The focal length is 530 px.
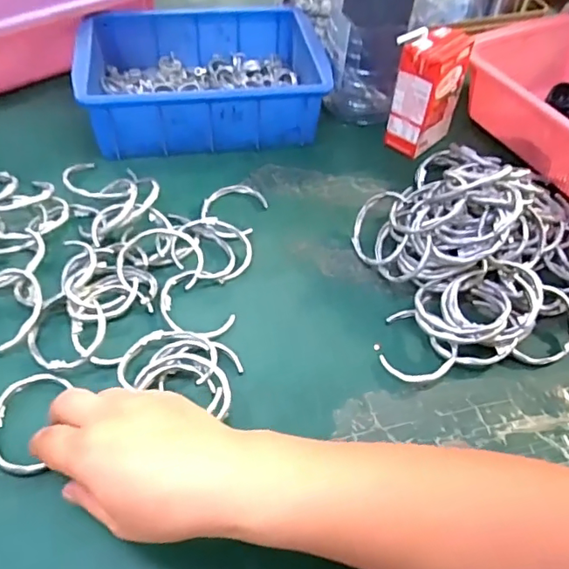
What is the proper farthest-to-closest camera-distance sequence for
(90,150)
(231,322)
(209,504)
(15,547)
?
(90,150) → (231,322) → (15,547) → (209,504)

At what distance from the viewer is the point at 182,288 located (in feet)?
1.397

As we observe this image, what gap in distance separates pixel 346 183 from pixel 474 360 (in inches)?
8.72

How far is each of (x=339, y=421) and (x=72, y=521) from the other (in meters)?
0.176

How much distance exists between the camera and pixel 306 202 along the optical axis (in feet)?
1.653

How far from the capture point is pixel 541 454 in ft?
1.174

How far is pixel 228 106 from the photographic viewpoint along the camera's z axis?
504mm

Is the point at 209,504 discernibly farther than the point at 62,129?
No

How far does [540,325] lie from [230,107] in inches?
13.26

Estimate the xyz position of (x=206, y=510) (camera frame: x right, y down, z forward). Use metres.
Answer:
(-0.037, 0.107, 0.250)

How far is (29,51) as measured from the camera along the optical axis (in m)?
0.547

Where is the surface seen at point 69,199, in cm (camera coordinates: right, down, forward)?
(-19.9, -7.9, 48.8)

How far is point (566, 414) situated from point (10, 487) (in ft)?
1.230

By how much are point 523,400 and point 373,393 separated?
11.0cm

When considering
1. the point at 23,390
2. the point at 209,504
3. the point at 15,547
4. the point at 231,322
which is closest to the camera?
the point at 209,504

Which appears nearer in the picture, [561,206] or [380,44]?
[561,206]

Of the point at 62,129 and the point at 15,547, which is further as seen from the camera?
the point at 62,129

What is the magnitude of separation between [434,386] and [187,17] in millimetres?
472

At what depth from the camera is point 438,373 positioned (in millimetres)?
379

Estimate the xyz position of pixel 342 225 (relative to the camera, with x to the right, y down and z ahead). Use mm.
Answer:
(53, -54, 481)

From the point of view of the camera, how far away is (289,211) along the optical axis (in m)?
0.492

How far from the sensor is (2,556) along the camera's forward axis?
0.303 metres

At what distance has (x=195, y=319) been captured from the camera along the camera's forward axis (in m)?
0.410
